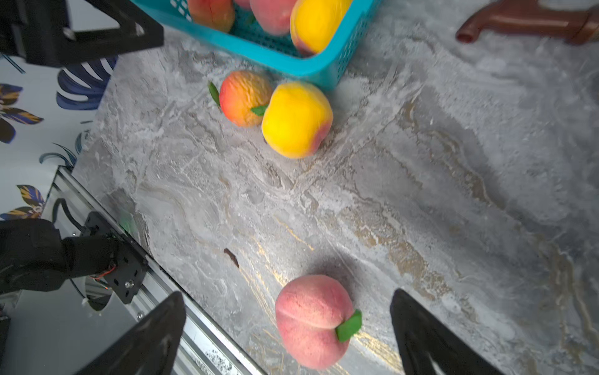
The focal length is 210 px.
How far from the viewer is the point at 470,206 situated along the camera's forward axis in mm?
205

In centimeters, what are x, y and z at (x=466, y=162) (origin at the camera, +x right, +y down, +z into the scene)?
(17.8, -2.0, 21.1)

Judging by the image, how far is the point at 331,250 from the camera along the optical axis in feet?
0.81

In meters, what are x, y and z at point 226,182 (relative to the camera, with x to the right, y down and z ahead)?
(-0.097, -0.001, 0.320)

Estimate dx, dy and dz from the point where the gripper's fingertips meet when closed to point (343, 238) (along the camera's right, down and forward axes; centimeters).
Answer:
(6.1, 0.9, 14.9)

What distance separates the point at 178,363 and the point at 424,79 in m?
0.47

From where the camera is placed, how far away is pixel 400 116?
0.789 feet

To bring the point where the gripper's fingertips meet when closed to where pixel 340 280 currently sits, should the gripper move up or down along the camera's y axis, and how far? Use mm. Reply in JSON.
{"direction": "down", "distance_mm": 52}

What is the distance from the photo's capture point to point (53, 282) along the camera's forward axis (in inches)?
12.19

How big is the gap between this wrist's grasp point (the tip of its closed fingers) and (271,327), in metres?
0.20

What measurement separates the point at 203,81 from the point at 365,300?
1.302ft

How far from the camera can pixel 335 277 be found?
0.792 feet

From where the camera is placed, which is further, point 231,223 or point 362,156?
point 231,223

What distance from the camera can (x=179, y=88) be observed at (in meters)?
0.39

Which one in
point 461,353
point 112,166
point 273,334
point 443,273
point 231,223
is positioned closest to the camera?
point 461,353

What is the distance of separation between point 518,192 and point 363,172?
13.7cm

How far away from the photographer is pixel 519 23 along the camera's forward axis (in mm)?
196

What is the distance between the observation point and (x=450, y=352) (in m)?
0.06

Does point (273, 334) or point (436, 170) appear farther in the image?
point (273, 334)

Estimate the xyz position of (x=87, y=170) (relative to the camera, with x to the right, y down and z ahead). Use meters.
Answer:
(-0.457, -0.027, 0.472)

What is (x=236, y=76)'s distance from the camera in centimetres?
25.9

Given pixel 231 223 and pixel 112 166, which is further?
pixel 112 166

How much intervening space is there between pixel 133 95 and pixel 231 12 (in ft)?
0.93

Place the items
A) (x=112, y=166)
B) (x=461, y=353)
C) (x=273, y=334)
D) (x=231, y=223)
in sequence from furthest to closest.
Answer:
(x=112, y=166)
(x=231, y=223)
(x=273, y=334)
(x=461, y=353)

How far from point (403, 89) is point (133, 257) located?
470mm

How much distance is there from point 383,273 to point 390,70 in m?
0.22

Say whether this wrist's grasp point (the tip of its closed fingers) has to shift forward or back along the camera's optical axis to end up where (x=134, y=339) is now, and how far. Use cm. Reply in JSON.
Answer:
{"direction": "back", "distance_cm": 2.9}
